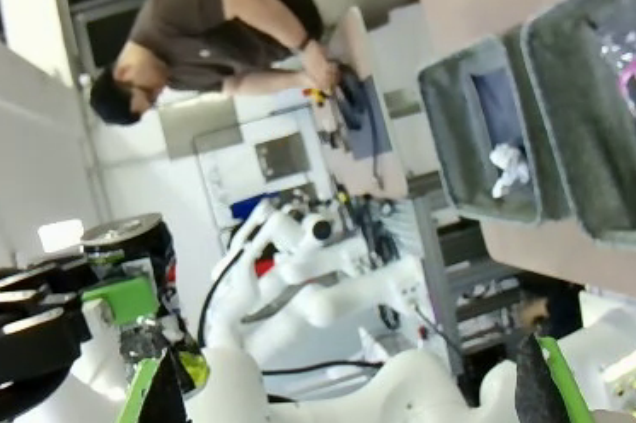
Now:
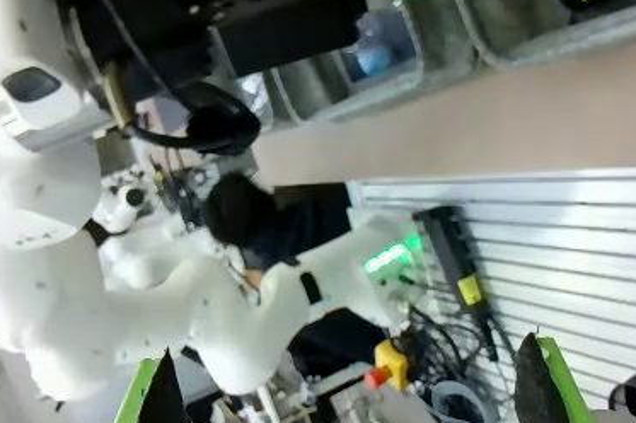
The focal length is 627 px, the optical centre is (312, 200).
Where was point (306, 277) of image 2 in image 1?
hidden
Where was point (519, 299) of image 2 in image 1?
out of view
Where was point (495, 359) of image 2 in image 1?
out of view
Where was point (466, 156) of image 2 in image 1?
out of view
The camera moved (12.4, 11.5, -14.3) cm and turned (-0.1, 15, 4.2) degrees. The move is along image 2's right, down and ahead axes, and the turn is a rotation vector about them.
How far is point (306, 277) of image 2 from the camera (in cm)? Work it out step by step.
Match in image 1: hidden, so can't triangulate
Estimated depth ≈ 103.1 cm
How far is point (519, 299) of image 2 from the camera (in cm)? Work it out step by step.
Match in image 1: out of view, so can't triangulate
Estimated depth ≈ 84.7 cm
